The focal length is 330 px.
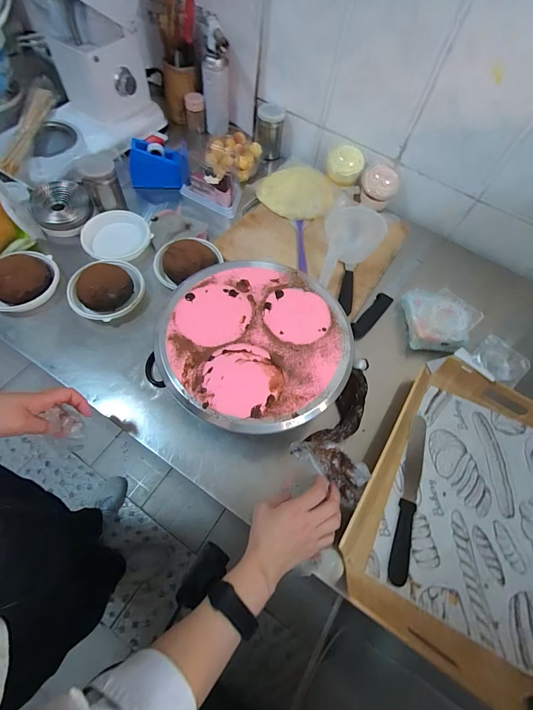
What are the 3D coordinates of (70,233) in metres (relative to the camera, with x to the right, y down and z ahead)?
(-0.417, -0.258, 0.699)

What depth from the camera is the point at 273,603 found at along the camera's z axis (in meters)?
1.107

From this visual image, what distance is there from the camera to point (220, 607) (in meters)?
0.361

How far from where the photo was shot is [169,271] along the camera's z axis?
0.641 meters

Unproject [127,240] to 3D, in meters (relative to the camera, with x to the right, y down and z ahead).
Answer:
(-0.310, -0.256, 0.732)

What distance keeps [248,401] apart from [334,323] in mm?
187

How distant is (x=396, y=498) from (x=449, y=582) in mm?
126

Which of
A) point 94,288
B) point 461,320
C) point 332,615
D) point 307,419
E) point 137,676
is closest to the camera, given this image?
point 137,676

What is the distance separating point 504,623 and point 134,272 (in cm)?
82.2

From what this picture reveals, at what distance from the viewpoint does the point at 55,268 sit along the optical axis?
2.093ft

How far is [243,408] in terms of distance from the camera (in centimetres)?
43.8

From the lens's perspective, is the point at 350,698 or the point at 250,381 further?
the point at 350,698

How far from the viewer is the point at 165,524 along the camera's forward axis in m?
1.136

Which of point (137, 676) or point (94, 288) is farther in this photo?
point (94, 288)

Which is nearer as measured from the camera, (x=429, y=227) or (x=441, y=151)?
(x=441, y=151)

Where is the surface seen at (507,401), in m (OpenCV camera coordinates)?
(0.439, 0.085, 0.599)

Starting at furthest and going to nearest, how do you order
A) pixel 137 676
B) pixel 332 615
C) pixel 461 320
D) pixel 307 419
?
1. pixel 332 615
2. pixel 461 320
3. pixel 307 419
4. pixel 137 676

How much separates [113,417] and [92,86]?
776mm

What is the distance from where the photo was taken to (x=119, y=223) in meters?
0.717

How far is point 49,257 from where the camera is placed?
64.2 centimetres

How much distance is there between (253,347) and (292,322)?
76 millimetres

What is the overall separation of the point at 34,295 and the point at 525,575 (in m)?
0.922

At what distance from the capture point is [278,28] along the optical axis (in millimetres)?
710
